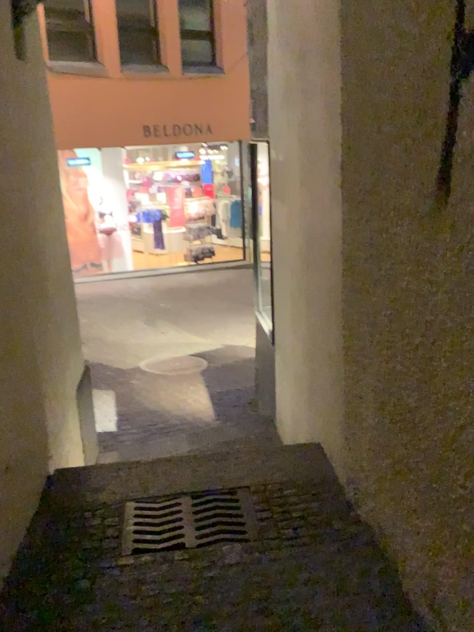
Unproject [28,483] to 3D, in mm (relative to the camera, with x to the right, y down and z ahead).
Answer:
(-816, 655, 2462)

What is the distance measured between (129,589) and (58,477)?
89 cm

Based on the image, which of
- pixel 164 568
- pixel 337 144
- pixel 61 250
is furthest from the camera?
pixel 61 250

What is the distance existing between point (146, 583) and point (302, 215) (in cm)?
182

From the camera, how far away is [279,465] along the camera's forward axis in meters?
2.89

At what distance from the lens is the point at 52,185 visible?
131 inches

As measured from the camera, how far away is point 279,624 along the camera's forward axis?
6.25 ft

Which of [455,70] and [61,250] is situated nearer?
[455,70]

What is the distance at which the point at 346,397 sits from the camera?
2.59 metres

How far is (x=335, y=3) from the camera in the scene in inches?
89.9

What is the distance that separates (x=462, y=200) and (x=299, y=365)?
7.03ft

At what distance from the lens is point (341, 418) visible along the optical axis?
273 cm

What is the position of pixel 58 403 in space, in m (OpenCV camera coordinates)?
(-0.88, 0.43, 3.08)

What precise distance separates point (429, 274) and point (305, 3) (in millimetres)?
1606

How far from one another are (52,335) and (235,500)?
1200 mm

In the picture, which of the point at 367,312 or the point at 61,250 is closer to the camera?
the point at 367,312

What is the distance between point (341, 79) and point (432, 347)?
1.15 meters

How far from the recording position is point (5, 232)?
7.72 ft

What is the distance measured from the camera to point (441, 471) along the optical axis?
5.29 feet

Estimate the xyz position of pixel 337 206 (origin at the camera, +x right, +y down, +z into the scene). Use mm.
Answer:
(414, -450, 2569)

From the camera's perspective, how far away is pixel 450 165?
1412 millimetres

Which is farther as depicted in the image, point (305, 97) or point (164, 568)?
point (305, 97)

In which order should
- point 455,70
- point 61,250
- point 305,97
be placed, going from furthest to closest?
point 61,250 → point 305,97 → point 455,70
